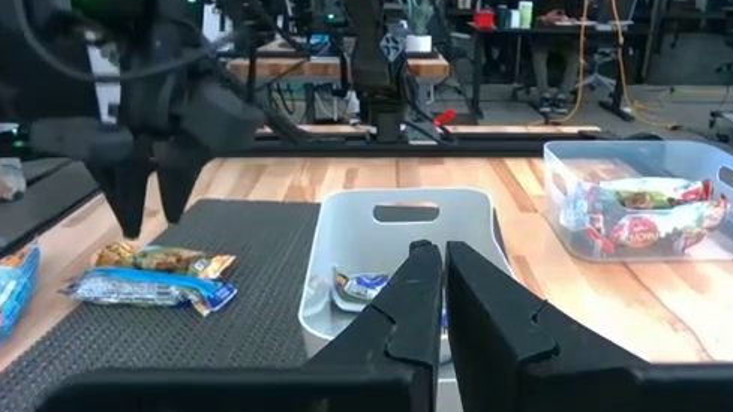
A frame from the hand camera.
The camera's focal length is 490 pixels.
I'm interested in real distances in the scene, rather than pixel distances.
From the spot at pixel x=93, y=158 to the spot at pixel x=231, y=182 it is 342 mm.
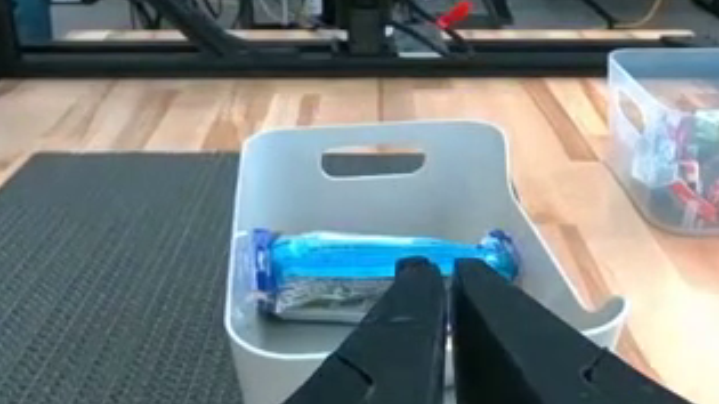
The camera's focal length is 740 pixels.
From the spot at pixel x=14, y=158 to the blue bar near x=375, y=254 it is 346 mm.
